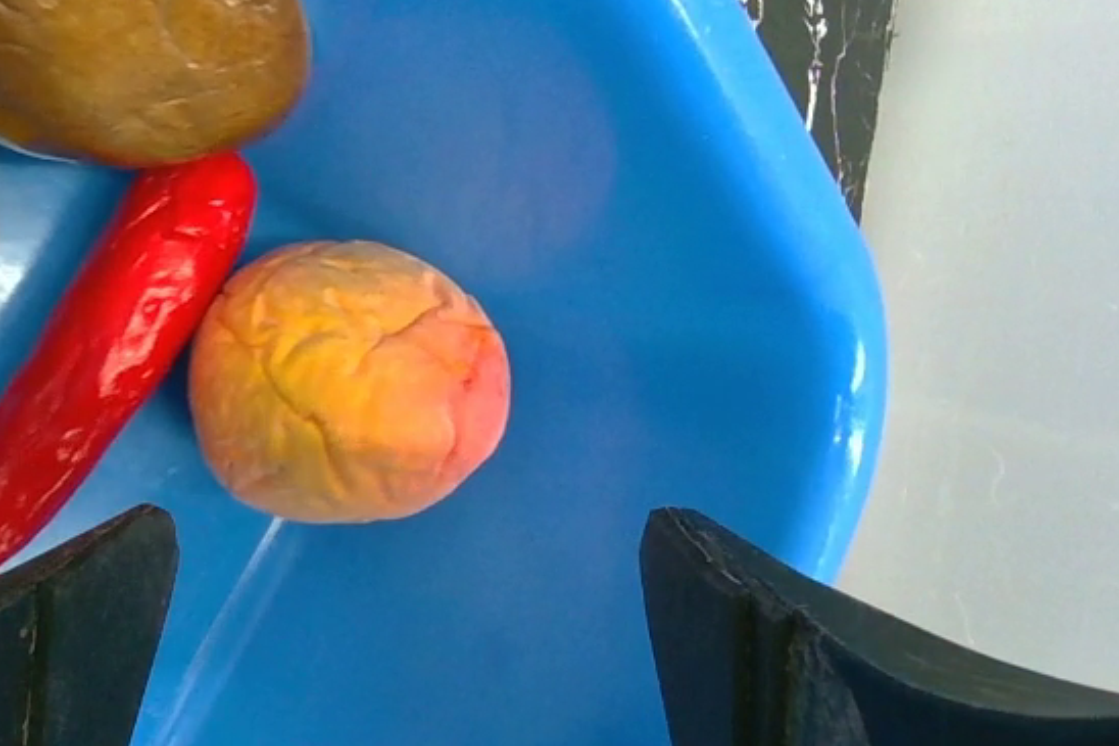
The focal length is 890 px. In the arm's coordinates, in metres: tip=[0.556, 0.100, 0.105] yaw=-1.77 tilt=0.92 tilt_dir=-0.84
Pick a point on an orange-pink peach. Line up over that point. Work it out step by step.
Orange-pink peach: at (348, 381)
Spot straight below the gripper: (303, 482)
Error right in the picture ≈ 0.006 m
Error up in the picture ≈ 0.021 m
Picture right, in the arm's axes = (cos(yaw), sin(yaw)) = (cos(-1.77), sin(-1.77)) = (-0.198, -0.980)
Picture up, in the arm's axes = (-sin(yaw), cos(yaw)) = (0.980, -0.198)
Move = error right · picture right + error up · picture up = 0.006 · (-0.198, -0.980) + 0.021 · (0.980, -0.198) = (0.019, -0.010) m
Target = tip + move = (0.556, 0.100) + (0.019, -0.010) = (0.575, 0.090) m
Length of the move = √(0.019² + (-0.010)²) = 0.021 m
Lined up already (within 0.02 m)? 0.021 ≥ 0.02, so no
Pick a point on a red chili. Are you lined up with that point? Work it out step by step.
Red chili: at (58, 432)
Spot straight below the gripper: (303, 482)
Error right in the picture ≈ -0.039 m
Error up in the picture ≈ 0.011 m
Picture right, in the arm's axes = (cos(yaw), sin(yaw)) = (cos(-1.77), sin(-1.77)) = (-0.198, -0.980)
Picture up, in the arm's axes = (-sin(yaw), cos(yaw)) = (0.980, -0.198)
Move = error right · picture right + error up · picture up = -0.039 · (-0.198, -0.980) + 0.011 · (0.980, -0.198) = (0.019, 0.036) m
Target = tip + move = (0.556, 0.100) + (0.019, 0.036) = (0.575, 0.136) m
Length of the move = √(0.019² + 0.036²) = 0.041 m
Lined up (within 0.02 m)? 0.041 ≥ 0.02, so no
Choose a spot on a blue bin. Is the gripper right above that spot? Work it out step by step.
Blue bin: at (507, 738)
Spot straight below the gripper: (303, 482)
Error right in the picture ≈ 0.028 m
Error up in the picture ≈ -0.053 m
Picture right, in the arm's axes = (cos(yaw), sin(yaw)) = (cos(-1.77), sin(-1.77)) = (-0.198, -0.980)
Picture up, in the arm's axes = (-sin(yaw), cos(yaw)) = (0.980, -0.198)
Move = error right · picture right + error up · picture up = 0.028 · (-0.198, -0.980) + (-0.053) · (0.980, -0.198) = (-0.057, -0.017) m
Target = tip + move = (0.556, 0.100) + (-0.057, -0.017) = (0.499, 0.083) m
Length of the move = √((-0.057)² + (-0.017)²) = 0.059 m
Lined up (within 0.02 m)? 0.059 ≥ 0.02, so no
